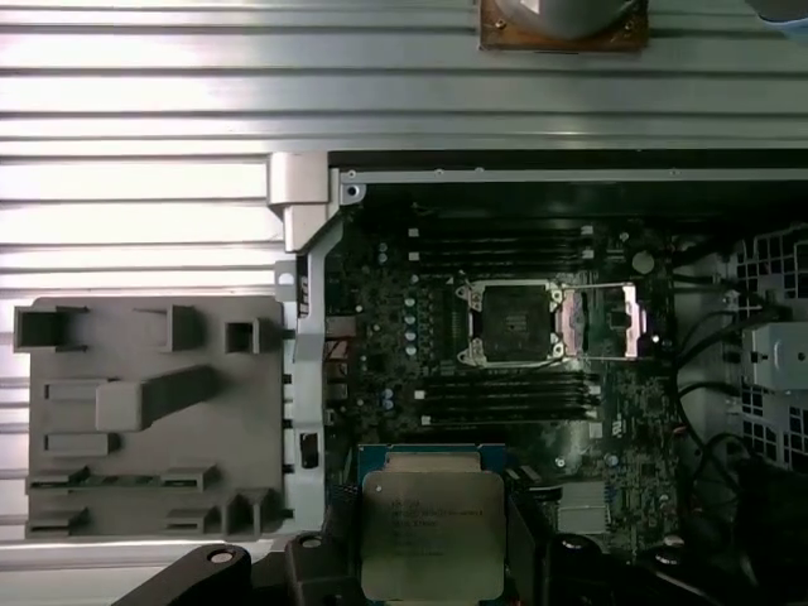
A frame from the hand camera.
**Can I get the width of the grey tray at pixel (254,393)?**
approximately 21.9 centimetres

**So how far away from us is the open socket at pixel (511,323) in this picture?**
approximately 43.2 centimetres

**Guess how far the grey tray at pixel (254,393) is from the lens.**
approximately 43.9 centimetres

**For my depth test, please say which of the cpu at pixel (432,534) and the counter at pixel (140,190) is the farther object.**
the counter

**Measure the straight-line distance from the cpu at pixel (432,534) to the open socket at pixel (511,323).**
approximately 30.3 centimetres

